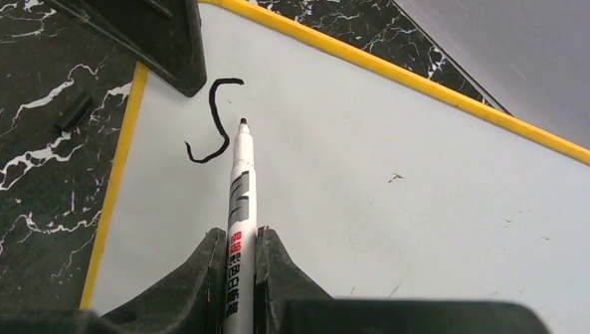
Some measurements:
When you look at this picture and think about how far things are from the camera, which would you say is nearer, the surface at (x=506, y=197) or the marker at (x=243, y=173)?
The marker at (x=243, y=173)
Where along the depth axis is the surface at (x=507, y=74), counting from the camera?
Roughly 59.2 centimetres
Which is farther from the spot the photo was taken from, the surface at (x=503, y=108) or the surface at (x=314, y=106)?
The surface at (x=503, y=108)
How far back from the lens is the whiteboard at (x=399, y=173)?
Roughly 22.4 centimetres
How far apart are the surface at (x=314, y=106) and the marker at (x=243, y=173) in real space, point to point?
Roughly 6.1 centimetres
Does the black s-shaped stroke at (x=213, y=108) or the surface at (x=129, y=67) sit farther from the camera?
The surface at (x=129, y=67)
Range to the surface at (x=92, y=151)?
Roughly 37.0 centimetres
